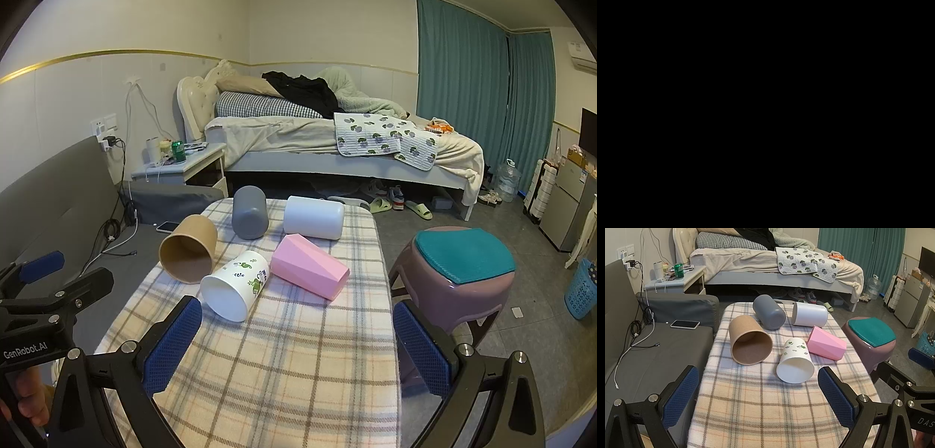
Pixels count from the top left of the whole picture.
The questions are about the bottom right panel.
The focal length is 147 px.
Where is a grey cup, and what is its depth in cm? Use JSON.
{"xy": [769, 312], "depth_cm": 39.3}
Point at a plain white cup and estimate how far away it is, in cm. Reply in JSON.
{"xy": [809, 314], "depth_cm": 41.0}
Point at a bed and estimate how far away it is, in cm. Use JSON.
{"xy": [775, 265], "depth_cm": 135.6}
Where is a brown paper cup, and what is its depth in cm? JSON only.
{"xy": [750, 343], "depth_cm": 36.6}
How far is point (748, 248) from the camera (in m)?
1.367
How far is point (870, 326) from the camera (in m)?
0.543
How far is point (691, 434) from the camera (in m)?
0.175
